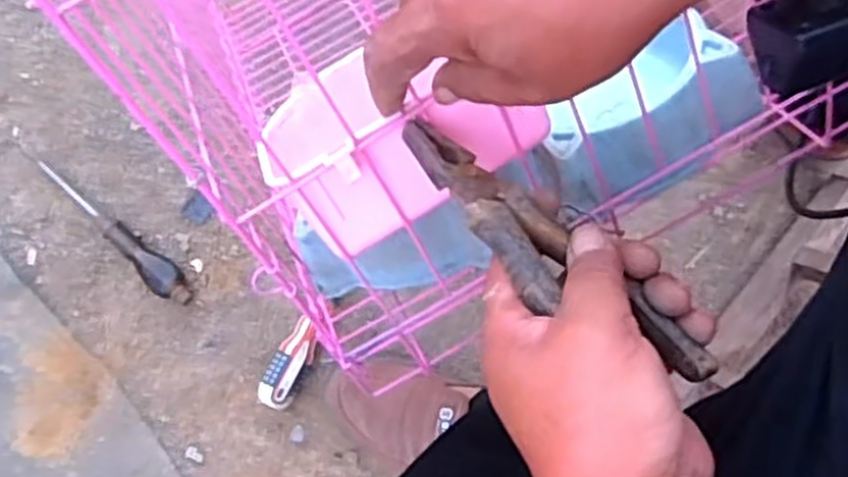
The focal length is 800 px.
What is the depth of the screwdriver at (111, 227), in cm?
79.1
